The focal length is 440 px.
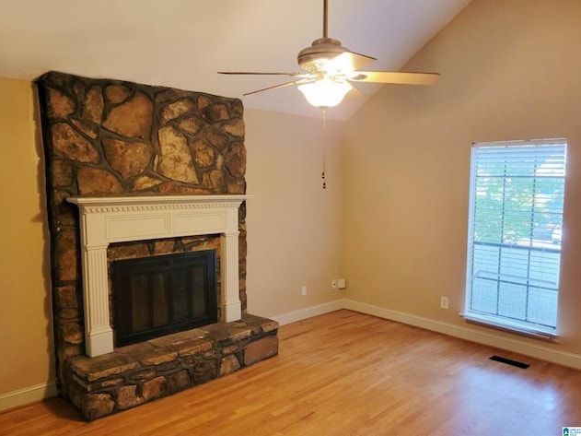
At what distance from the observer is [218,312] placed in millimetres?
4184

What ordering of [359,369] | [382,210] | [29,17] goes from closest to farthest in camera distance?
[29,17] < [359,369] < [382,210]

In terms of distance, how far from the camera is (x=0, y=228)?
305 cm

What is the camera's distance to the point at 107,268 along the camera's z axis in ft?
11.2

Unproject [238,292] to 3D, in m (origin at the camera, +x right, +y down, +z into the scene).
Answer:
(-0.51, 0.73, 4.31)

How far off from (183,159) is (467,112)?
280 cm

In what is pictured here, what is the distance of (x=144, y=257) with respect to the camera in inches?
144

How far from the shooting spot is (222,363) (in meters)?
3.68

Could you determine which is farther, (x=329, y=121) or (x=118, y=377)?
(x=329, y=121)

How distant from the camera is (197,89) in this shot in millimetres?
3934

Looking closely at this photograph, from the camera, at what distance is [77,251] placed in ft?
10.8

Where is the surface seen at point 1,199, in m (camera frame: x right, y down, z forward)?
(-2.00, -0.13, 3.04)

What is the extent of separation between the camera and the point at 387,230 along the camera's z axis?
16.9 ft

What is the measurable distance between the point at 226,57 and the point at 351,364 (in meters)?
2.86

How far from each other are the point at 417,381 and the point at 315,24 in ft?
10.0

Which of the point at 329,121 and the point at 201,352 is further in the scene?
the point at 329,121

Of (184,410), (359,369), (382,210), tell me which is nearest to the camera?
(184,410)

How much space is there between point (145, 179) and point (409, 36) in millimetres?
2917

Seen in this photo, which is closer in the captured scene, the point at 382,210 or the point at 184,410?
the point at 184,410

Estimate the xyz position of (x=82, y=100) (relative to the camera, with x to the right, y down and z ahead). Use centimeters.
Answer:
(-155, -88, 327)

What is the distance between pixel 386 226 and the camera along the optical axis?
17.0ft

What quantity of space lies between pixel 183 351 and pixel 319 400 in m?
1.11

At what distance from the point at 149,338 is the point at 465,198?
3269 millimetres
